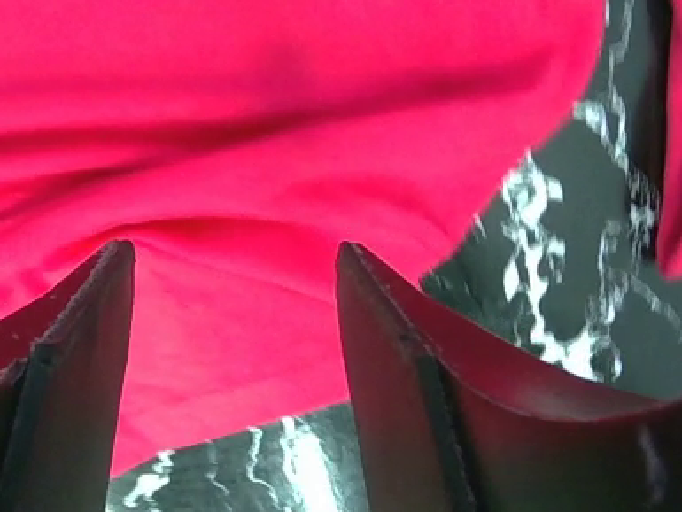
<question>How far forward, along the gripper's axis, is the red cloth located at [18, 4] from the tips of the jaws in cm?</question>
<answer>12.0</answer>
<question>Side offset from my fingertips to the red cloth located at [18, 4] in cm? Positive means right.</question>
<answer>-7.6</answer>
